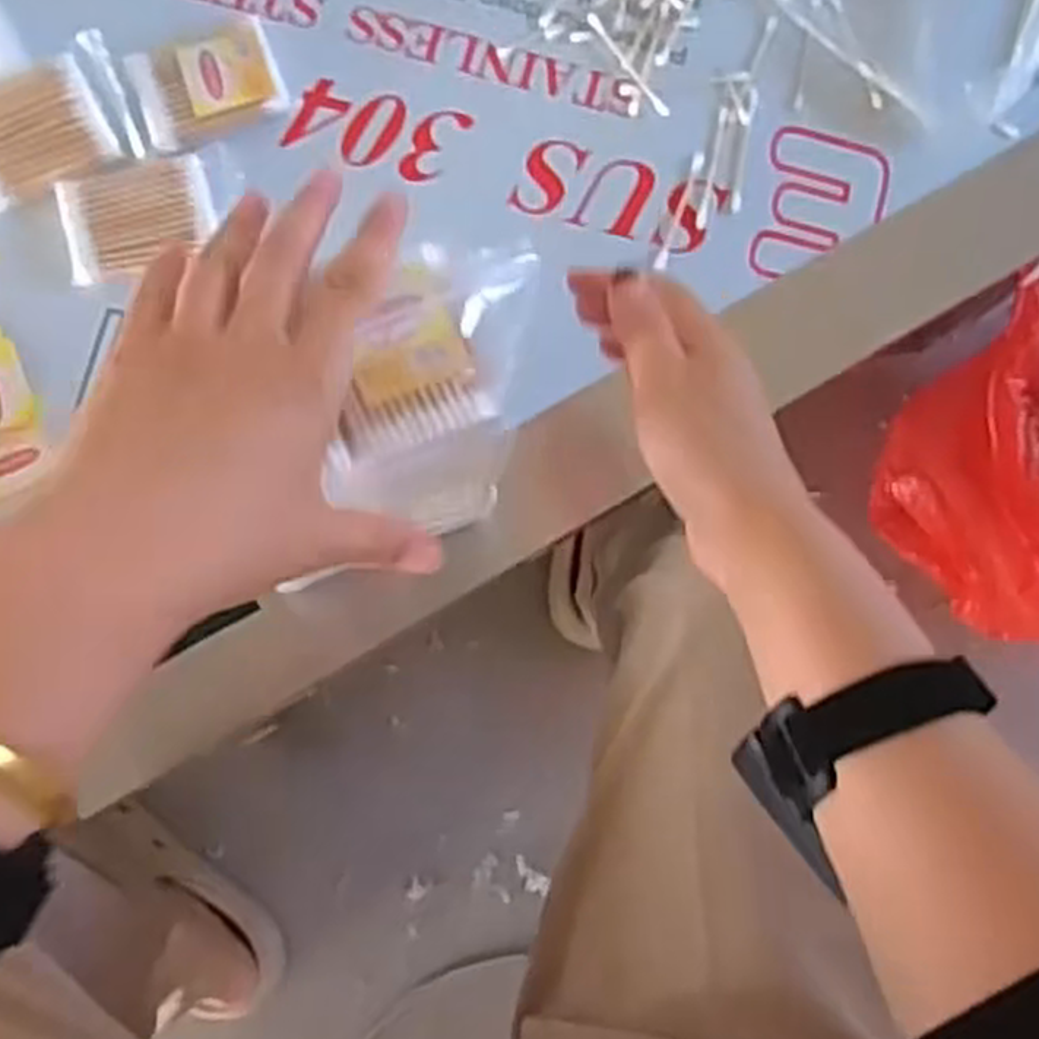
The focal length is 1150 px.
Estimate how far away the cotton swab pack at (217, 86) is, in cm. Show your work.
Edge pixels: (138, 111), (276, 61)
Actual size ≈ 7.8 cm
Apparent size = √((276 − 138)² + (111 − 61)²) = 147 px
Depth = focal length × actual size ÷ apparent size = 1150 × 7.8 ÷ 147 = 61.0 cm
